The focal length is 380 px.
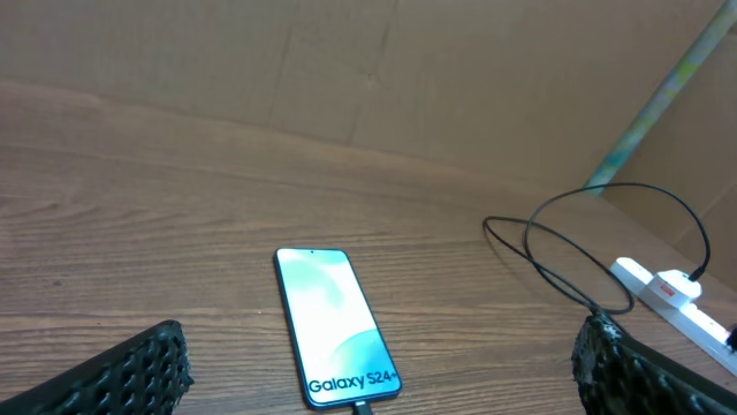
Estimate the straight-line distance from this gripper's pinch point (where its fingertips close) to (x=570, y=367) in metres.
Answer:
0.051

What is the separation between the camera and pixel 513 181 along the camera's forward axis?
0.820 metres

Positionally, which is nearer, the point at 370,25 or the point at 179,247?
the point at 179,247

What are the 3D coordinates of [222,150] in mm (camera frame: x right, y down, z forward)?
(-195, -77, 497)

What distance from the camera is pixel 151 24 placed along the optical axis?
1.577 ft

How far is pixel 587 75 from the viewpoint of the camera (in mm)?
760

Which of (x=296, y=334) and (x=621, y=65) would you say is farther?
(x=621, y=65)

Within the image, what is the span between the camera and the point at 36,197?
31.7 centimetres

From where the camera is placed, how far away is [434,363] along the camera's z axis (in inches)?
12.62

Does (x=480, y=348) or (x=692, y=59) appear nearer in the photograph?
(x=480, y=348)

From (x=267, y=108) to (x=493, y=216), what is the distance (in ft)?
1.337

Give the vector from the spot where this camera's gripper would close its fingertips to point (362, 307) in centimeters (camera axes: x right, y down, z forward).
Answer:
(-0.6, 5.5, 23.9)

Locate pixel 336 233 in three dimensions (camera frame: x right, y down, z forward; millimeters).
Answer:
(-37, 29, 430)

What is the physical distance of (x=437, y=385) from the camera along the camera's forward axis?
0.989 feet

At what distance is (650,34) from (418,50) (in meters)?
0.519

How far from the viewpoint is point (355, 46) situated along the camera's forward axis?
580 mm

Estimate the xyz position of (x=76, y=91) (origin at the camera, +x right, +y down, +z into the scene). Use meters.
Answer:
(-0.388, -0.154, 0.491)

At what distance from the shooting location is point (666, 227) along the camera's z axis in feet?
2.861

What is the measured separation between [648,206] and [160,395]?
110.9 centimetres

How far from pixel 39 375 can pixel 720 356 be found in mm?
712

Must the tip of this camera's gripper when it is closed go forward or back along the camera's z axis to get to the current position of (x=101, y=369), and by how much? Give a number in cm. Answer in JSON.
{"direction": "back", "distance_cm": 2.9}

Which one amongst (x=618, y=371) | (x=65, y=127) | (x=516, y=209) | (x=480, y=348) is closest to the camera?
(x=618, y=371)

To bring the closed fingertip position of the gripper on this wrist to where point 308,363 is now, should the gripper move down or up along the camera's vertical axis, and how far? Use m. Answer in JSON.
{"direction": "down", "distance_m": 0.078}

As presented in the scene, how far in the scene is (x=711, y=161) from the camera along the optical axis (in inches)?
32.00

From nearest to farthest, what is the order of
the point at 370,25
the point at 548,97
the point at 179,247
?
the point at 179,247 → the point at 370,25 → the point at 548,97

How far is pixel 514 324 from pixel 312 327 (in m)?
0.230

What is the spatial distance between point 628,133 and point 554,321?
711 millimetres
